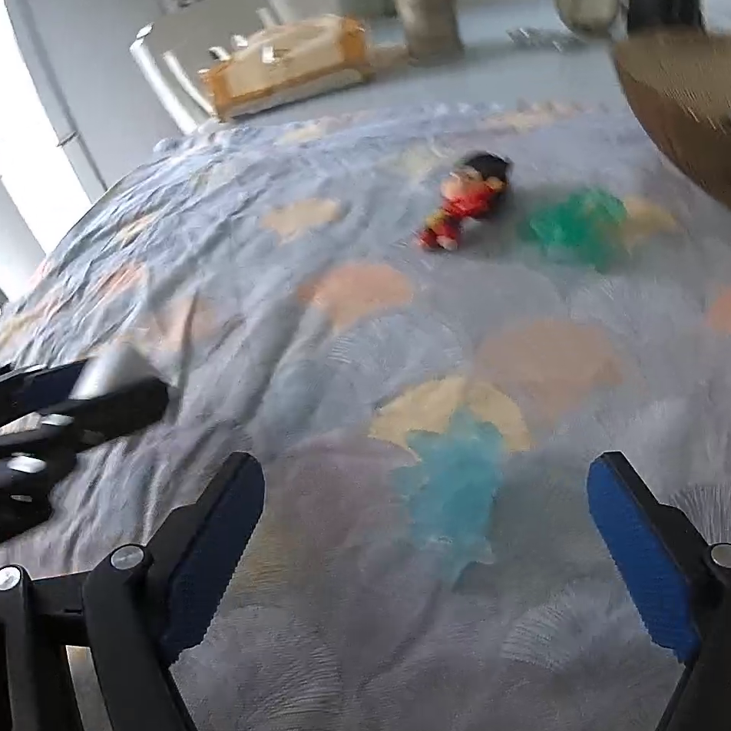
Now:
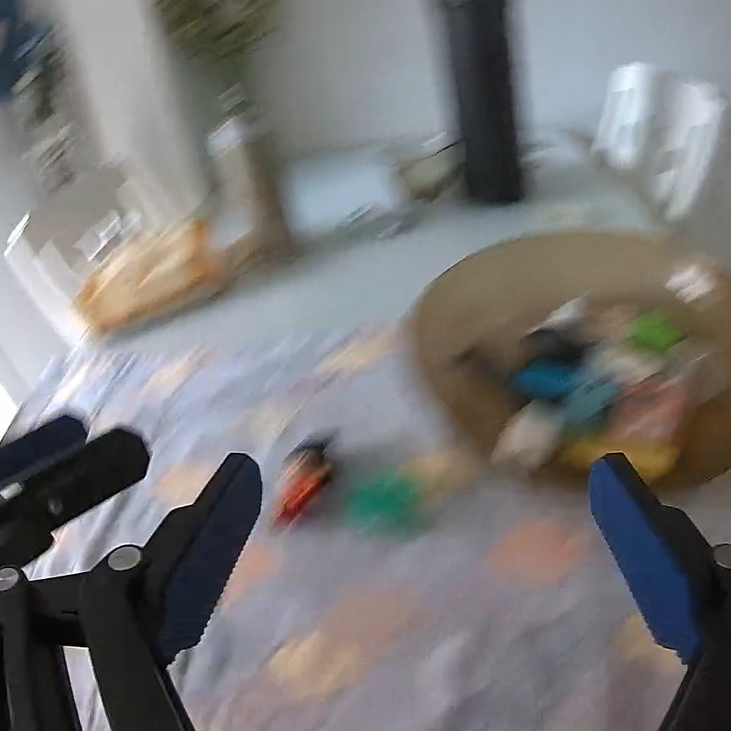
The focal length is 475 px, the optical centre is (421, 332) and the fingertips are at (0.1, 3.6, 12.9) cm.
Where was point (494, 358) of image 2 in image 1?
[701, 117]
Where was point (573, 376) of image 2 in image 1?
out of view
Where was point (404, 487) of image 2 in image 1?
[593, 220]
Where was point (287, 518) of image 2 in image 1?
[439, 235]
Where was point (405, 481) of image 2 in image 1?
[594, 213]
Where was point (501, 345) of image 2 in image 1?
[704, 112]
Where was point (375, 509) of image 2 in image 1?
[555, 240]
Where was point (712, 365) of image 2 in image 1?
out of view
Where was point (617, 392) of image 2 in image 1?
out of view
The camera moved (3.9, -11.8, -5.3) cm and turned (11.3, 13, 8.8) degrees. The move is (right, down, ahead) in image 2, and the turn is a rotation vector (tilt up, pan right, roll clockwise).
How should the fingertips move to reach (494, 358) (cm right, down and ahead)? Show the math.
In image 1: (701, 117)
Lens distortion: too large to triangulate
Estimated depth ~ 36.7 cm
Right of the camera = (x - centre x) * depth / focal length = (494 - 421) * 36.7 / 475 = 5.6 cm
Down from the camera = (y - centre y) * depth / focal length = (358 - 332) * 36.7 / 475 = 2.0 cm
Offset = (right, down, depth) - fingertips = (5.6, 2.0, 36.7) - (0.1, 3.6, 12.9) = (5.5, -1.6, 23.8) cm
If I closed now, would that point be between the fingertips? no
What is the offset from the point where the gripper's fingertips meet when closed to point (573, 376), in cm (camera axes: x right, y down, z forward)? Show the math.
In image 1: out of view, so can't triangulate
Estimated depth ~ 33.2 cm
Right of the camera ~ 11.0 cm
Down from the camera ~ 3.2 cm
Offset = (right, down, depth) - fingertips = (11.0, 3.2, 33.2) - (0.1, 3.6, 12.9) = (10.9, -0.4, 20.3) cm
If I closed now, would that point be between the fingertips? no
